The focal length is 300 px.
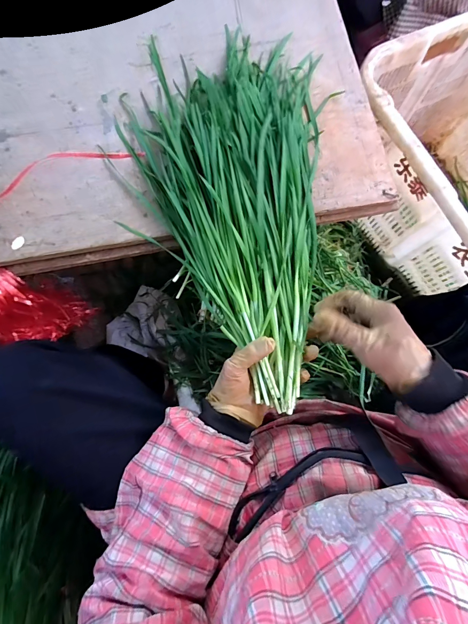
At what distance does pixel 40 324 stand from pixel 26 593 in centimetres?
41.7

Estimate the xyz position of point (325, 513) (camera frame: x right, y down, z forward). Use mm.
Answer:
(70, 155, 229)

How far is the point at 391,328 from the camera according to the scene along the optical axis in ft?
0.933

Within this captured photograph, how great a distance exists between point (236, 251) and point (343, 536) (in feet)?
0.925

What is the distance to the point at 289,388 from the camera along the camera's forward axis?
12.52 inches

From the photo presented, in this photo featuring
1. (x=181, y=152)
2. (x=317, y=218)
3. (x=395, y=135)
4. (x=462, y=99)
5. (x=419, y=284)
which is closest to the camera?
(x=181, y=152)

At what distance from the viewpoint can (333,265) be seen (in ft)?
1.746

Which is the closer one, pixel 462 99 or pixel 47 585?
pixel 47 585

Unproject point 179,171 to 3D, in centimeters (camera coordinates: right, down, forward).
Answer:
(-7.3, -18.9, 40.1)

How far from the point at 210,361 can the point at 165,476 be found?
0.273 m

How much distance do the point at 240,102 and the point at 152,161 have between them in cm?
15.3

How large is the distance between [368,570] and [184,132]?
50.1 centimetres

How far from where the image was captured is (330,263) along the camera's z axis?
534mm

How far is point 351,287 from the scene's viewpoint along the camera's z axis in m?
0.512

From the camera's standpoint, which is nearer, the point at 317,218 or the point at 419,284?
the point at 317,218

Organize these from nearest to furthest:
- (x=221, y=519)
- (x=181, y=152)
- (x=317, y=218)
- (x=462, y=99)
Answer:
(x=221, y=519) → (x=181, y=152) → (x=317, y=218) → (x=462, y=99)

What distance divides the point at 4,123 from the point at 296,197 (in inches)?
18.24

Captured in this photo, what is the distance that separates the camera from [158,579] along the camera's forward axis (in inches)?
9.97

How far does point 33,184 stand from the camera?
1.425 ft

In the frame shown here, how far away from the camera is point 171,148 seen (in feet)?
1.331

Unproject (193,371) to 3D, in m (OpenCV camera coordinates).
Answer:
(-0.081, 0.118, 0.595)

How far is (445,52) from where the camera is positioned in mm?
609
